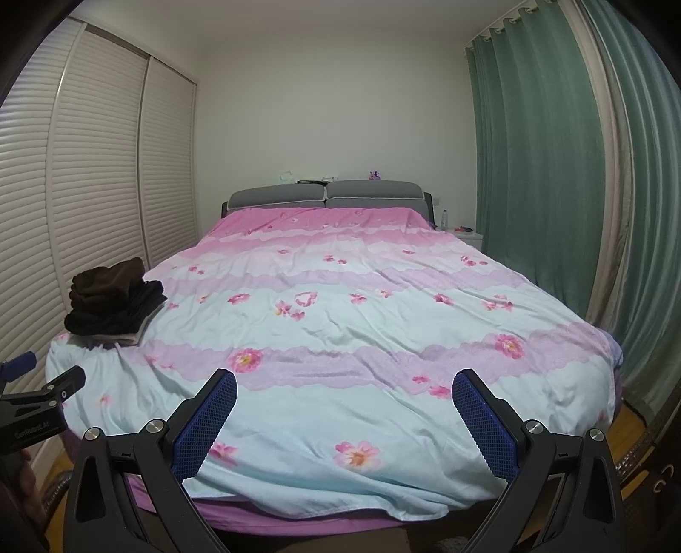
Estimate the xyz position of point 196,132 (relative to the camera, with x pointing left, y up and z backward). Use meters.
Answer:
(1.559, 1.694, -2.066)

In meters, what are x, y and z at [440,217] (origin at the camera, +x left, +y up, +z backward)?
(-0.995, 0.773, -2.484)

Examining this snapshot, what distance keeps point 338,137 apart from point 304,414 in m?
2.500

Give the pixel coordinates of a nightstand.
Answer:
[466,237]

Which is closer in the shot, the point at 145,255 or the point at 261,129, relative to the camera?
the point at 145,255

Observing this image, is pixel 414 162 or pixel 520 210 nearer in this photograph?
pixel 520 210

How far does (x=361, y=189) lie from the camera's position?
218.5 cm

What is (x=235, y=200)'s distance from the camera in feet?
7.063

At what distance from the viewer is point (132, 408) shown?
32.0 centimetres

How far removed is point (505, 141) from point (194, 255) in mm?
2452

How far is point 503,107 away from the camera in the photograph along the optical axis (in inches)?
59.06

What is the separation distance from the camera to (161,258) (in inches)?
70.94

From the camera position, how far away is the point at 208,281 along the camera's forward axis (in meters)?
0.879

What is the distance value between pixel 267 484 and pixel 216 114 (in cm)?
300.7

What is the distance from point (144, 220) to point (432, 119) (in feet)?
9.025

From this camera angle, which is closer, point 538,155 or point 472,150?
point 538,155

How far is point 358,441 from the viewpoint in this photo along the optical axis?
0.319 meters

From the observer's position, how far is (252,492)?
9.20 inches
